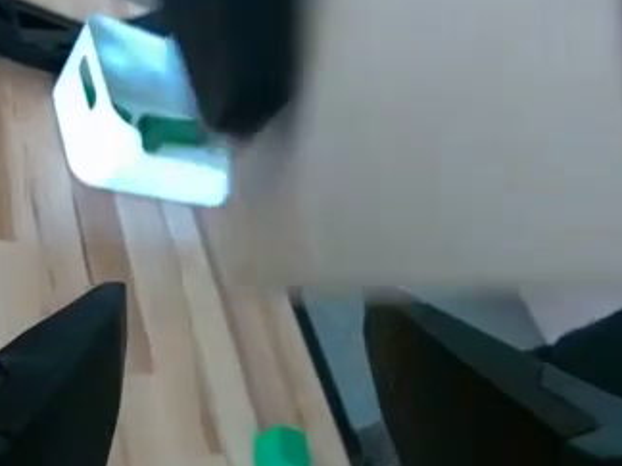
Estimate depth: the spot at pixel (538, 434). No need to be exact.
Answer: 3 inches.
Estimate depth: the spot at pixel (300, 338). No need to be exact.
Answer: 24 inches.
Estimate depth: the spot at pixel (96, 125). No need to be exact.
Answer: 19 inches.
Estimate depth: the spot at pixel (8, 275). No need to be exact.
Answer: 16 inches.
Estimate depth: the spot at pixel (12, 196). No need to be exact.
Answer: 18 inches.
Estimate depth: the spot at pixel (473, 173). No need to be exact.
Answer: 3 inches.
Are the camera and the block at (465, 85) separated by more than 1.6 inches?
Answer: Yes.
